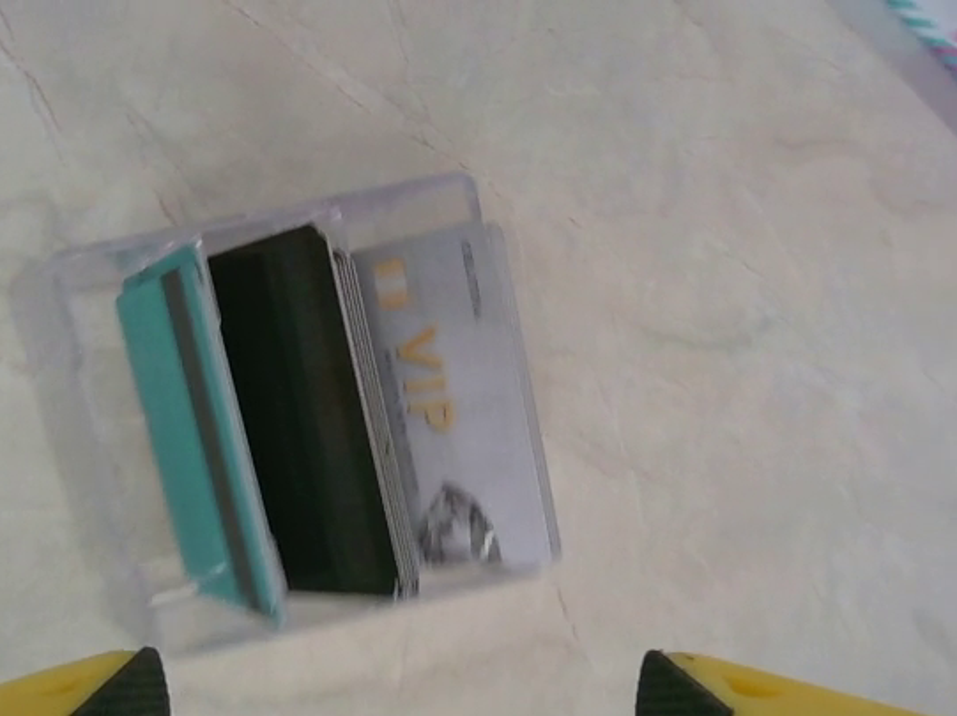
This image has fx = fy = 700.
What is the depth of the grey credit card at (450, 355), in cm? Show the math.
Real size: about 8.4 cm
Edge pixels: (424, 235), (495, 563)
Size in pixels = sqrt((495 - 424)^2 + (563 - 235)^2) = 336 px
Distance from the camera = focal length * real size / size in pixels = 700 * 8.4 / 336 = 17.5 cm
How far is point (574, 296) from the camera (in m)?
0.248
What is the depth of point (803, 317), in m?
0.279
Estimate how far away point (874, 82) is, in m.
0.279
